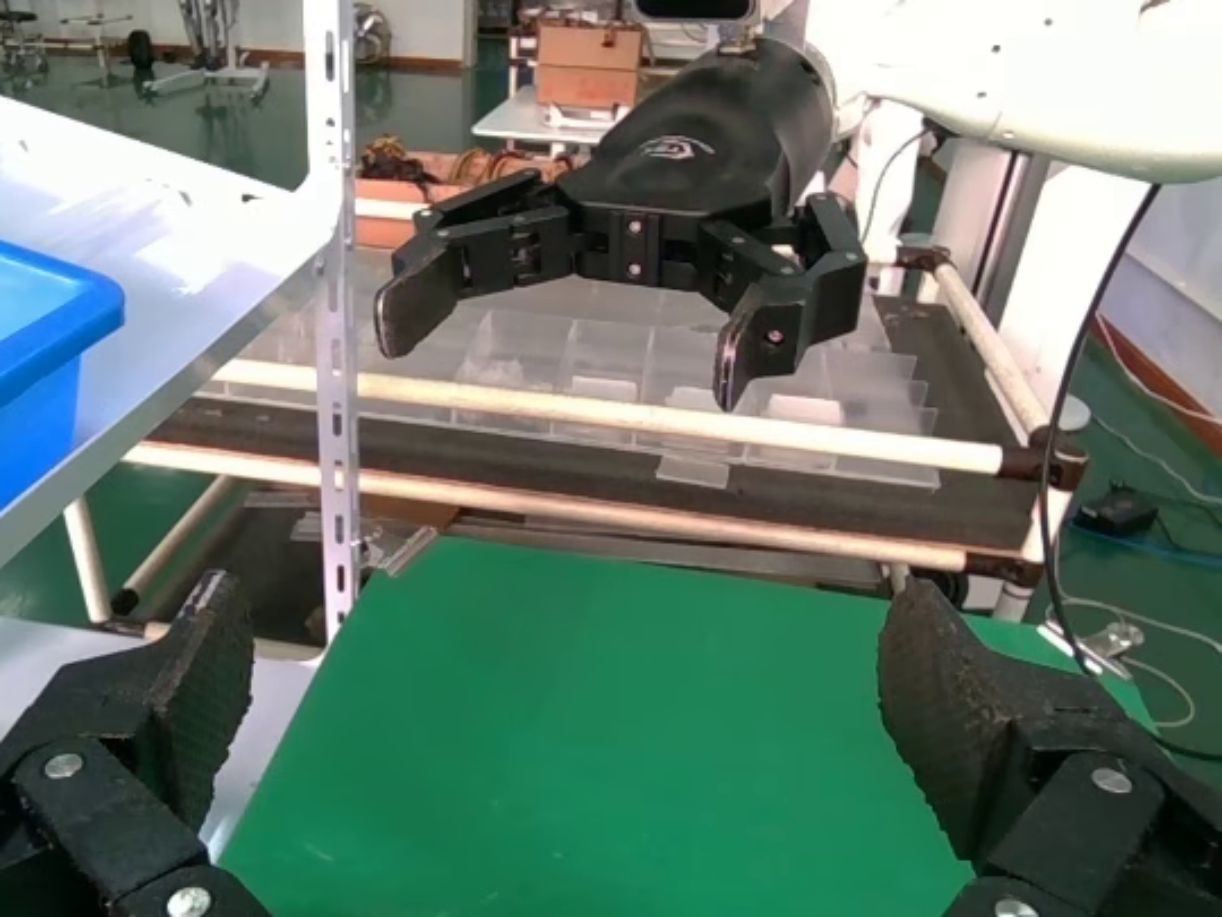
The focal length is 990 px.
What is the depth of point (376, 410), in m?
1.06
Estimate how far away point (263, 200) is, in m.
0.58
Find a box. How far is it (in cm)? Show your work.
Pixel: (584, 55)
Edges: (537, 64), (638, 68)
Size in pixels = sqrt((638 - 537)**2 + (68 - 64)**2) = 101 px
Real size ~ 28.2 cm
Distance from the camera = focal length * real size / size in pixels = 990 * 28.2 / 101 = 276.4 cm
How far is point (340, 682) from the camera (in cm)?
66.6
